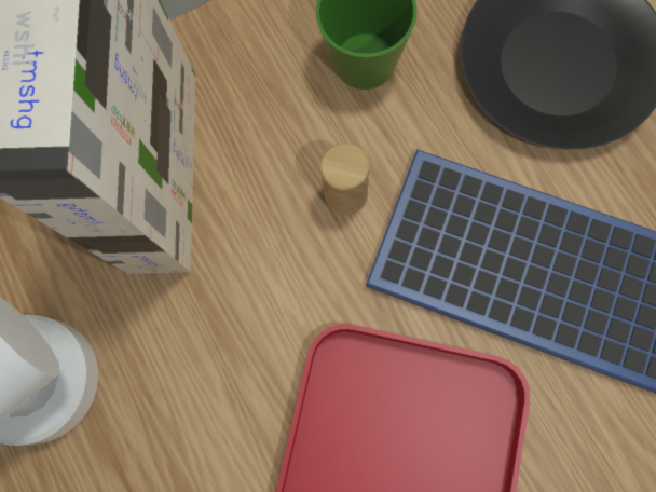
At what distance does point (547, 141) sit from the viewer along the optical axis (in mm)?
612

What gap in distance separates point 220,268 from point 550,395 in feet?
0.982

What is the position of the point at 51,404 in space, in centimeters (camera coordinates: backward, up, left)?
(-56.6, -12.6, 22.0)

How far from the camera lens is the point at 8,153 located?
0.360m

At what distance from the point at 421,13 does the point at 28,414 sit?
0.492 m

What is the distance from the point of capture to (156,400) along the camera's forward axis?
59.7cm

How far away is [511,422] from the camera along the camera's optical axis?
579 millimetres

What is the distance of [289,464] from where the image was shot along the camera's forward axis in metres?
0.577

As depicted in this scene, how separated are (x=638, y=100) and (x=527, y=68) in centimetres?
10.1

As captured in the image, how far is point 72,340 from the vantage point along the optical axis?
0.578 meters

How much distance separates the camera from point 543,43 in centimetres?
65.3

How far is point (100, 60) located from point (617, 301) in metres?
0.437

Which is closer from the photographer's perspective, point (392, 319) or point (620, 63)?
point (392, 319)

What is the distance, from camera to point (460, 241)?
60.0cm

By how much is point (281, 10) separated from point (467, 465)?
445 millimetres

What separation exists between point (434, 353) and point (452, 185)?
5.71 inches

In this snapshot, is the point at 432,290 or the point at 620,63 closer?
the point at 432,290

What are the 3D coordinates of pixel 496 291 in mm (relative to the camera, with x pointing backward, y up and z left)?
(-589, -38, -141)

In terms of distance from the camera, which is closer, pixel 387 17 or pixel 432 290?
pixel 432 290

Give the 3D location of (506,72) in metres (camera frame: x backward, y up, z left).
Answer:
(-0.648, 0.159, -0.164)

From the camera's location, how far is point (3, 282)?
626 mm
